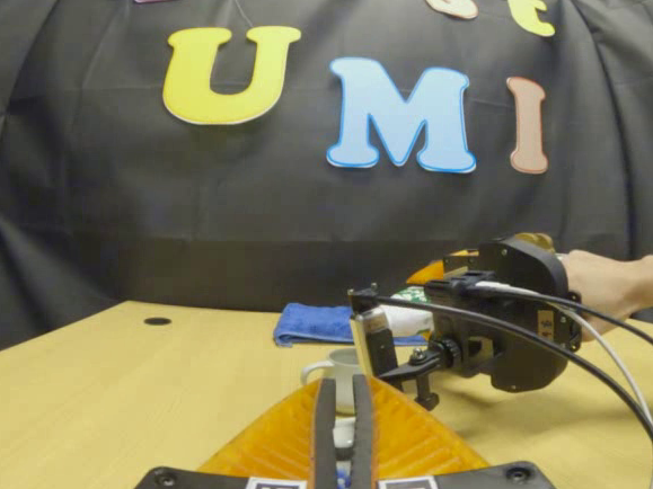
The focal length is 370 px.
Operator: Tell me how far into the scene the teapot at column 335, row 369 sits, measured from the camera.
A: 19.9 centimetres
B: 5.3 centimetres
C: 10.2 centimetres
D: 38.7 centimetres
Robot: D
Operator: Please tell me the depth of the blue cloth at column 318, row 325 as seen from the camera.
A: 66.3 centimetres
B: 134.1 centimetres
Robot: A
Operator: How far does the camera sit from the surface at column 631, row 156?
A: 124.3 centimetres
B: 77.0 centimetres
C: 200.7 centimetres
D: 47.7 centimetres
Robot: B
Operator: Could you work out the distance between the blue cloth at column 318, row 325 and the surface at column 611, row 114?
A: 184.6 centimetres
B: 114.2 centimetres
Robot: B
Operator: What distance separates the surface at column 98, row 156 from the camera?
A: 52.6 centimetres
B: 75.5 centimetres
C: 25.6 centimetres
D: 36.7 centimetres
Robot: B
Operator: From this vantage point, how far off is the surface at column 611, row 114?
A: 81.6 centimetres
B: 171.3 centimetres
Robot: A
